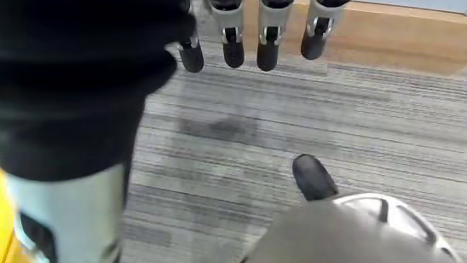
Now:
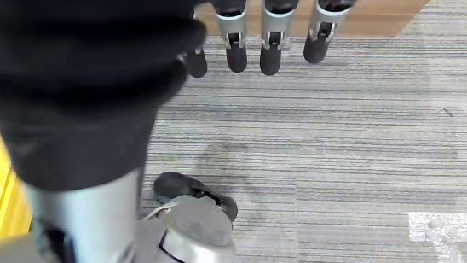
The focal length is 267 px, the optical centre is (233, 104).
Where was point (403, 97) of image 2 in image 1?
[447, 147]
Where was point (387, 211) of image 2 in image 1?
out of view
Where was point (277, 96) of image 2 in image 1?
[306, 125]
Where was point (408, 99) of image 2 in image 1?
[453, 150]
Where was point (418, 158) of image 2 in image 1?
[454, 218]
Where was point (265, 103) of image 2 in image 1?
[292, 132]
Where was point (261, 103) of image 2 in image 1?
[288, 131]
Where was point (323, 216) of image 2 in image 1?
out of view
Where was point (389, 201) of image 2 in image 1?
hidden
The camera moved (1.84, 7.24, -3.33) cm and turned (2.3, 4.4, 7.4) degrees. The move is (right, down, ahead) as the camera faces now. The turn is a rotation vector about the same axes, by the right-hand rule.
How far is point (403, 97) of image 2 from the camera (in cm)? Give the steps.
Same point in image 1: (447, 147)
Lens distortion: small
Corrected for the turn = (447, 147) rotated by (-2.3, -4.4, -7.4) degrees = (420, 130)
Parallax in y = 130 − 97 = 33 px
Pixels from centre = 130 − 104 = 26 px
Depth = (focal length × move down − pixels from centre × move ahead) / parallax = (267 × 7.24 − 26 × (-3.33)) / 33 = (1933.08 − (-86.58)) / 33 = 2019.66 / 33 = 61.2 cm
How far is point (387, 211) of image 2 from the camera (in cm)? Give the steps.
Same point in image 1: out of view, so can't triangulate
Estimated depth ≈ 54.7 cm
